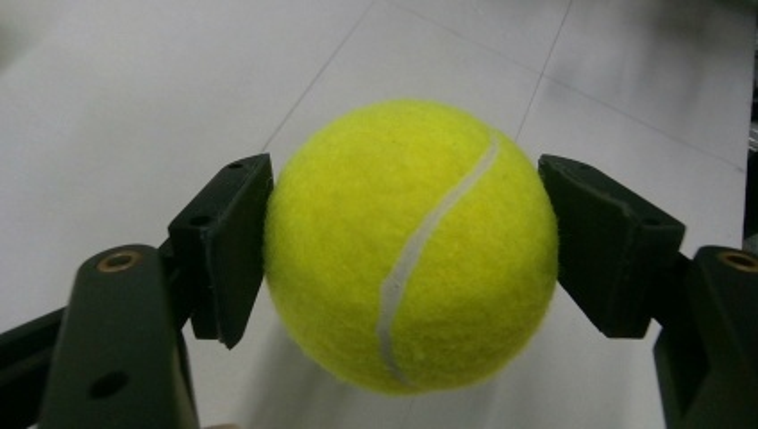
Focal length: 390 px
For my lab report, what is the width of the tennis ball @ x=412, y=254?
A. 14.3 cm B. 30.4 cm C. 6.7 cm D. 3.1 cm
C
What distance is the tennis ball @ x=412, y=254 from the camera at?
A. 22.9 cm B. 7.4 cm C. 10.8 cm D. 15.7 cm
B
